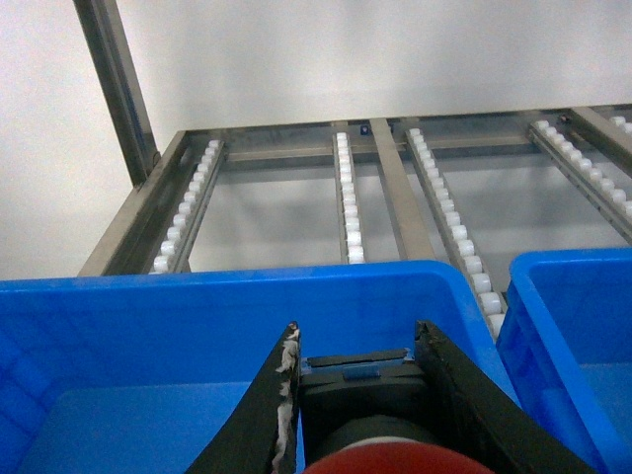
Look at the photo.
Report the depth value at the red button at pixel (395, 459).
Approx. 5.9 cm
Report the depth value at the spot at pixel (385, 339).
Approx. 38.0 cm
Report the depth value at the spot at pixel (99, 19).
Approx. 64.0 cm
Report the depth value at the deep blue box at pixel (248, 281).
Approx. 33.2 cm
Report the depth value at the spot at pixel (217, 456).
Approx. 6.1 cm
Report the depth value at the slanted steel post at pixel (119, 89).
Approx. 69.8 cm
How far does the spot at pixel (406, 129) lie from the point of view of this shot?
Approx. 92.2 cm
